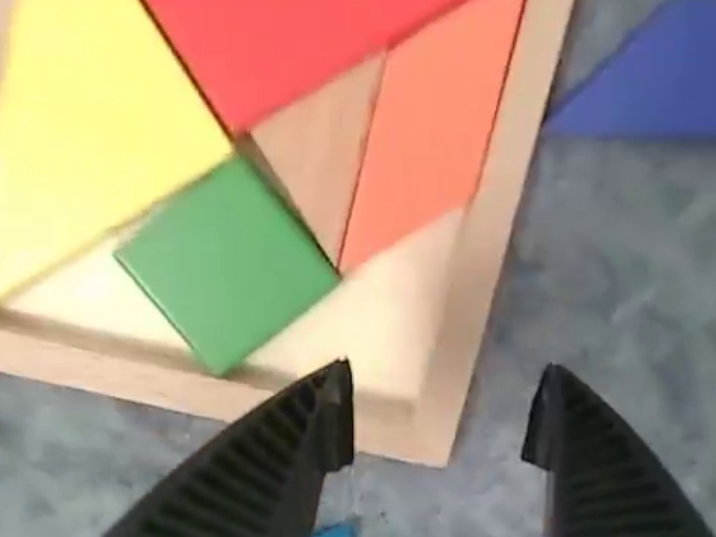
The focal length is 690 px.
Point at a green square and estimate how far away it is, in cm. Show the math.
Pixel: (226, 267)
Endpoints: (173, 196), (280, 330)
Span in pixels = sqrt((280 - 173)^2 + (330 - 196)^2) = 171 px
True span ≈ 3.8 cm
Distance = focal length * true span / span in pixels = 690 * 3.8 / 171 = 15.3 cm
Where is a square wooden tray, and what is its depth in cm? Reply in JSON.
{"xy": [513, 122], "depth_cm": 15.0}
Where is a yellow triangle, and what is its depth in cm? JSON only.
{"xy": [78, 137], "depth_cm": 14.7}
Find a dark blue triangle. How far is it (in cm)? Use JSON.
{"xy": [683, 79], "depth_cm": 14.9}
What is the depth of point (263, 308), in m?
0.155
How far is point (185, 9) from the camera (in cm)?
14.5
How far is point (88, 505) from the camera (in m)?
0.165
